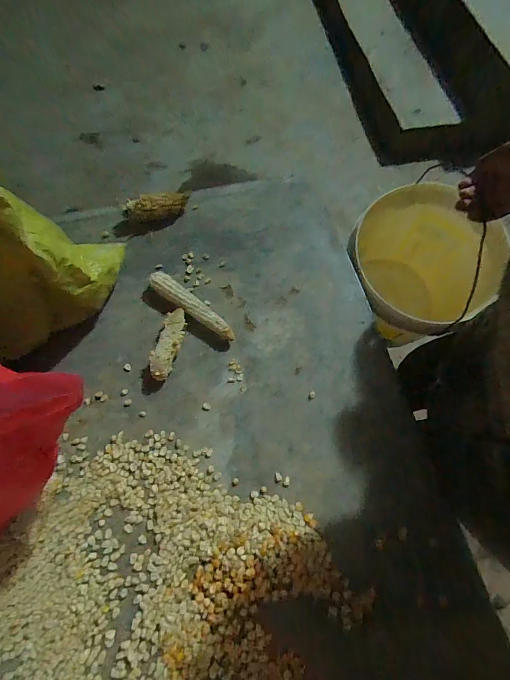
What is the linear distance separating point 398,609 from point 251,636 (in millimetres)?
169

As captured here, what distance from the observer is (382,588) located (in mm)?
402

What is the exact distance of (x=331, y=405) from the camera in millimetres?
495

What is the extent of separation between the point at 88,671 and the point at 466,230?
893mm

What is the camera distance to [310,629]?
0.395 meters

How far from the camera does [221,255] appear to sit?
611 mm

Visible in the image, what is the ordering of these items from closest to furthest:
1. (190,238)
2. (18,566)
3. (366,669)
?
(366,669) → (18,566) → (190,238)

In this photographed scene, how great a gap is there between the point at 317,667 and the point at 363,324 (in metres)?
0.431

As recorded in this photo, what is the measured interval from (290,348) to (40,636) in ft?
1.534

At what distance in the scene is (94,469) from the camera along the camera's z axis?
0.470 meters

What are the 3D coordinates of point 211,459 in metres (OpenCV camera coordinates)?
(-0.059, 0.162, 0.471)

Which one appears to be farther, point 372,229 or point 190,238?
point 372,229

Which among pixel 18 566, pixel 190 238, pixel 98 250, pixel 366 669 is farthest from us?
pixel 190 238

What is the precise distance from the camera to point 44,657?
397mm

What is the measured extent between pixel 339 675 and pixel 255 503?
0.622 ft

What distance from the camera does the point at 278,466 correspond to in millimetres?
467

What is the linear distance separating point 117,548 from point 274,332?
355 mm

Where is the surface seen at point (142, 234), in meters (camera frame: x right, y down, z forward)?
(-0.205, -0.192, 0.635)

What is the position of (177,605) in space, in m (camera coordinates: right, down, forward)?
(-0.090, 0.310, 0.406)

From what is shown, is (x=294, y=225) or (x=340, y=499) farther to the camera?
(x=294, y=225)

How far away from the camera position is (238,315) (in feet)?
1.812

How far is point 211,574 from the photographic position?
418mm

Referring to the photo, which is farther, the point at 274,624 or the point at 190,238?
the point at 190,238
